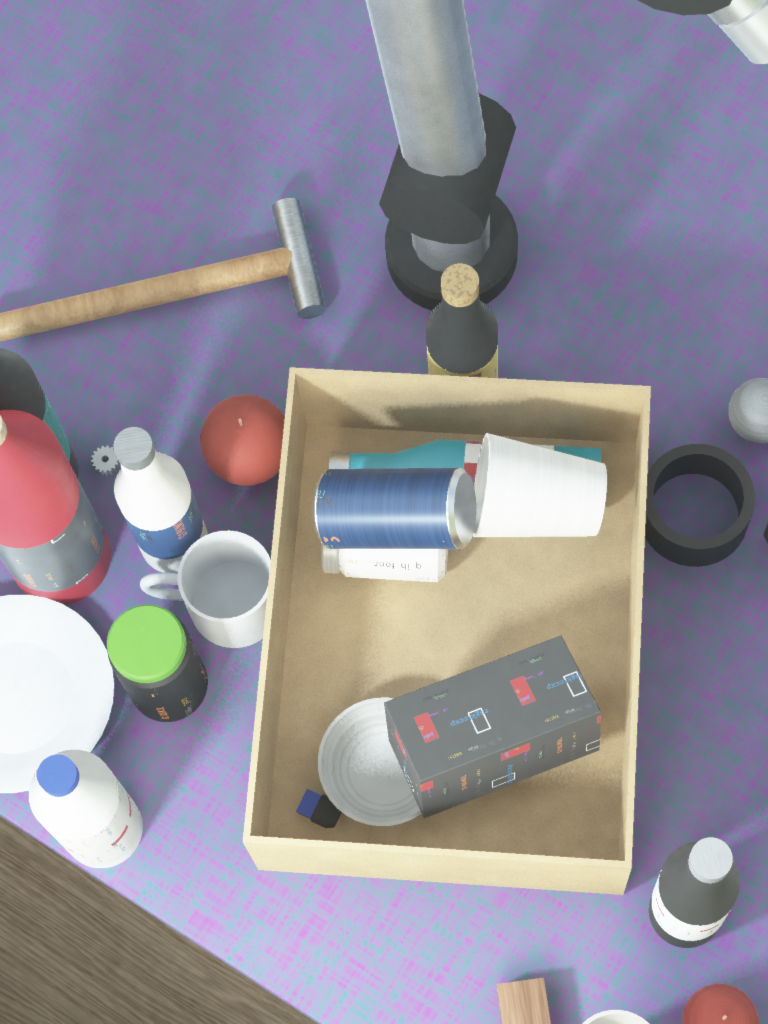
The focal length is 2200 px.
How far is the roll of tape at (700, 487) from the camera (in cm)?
187.5
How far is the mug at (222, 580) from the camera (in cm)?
183.0
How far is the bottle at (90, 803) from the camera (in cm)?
169.6
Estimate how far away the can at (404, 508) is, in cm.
179.5
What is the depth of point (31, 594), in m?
1.892
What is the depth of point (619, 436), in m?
1.913
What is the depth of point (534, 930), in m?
1.791
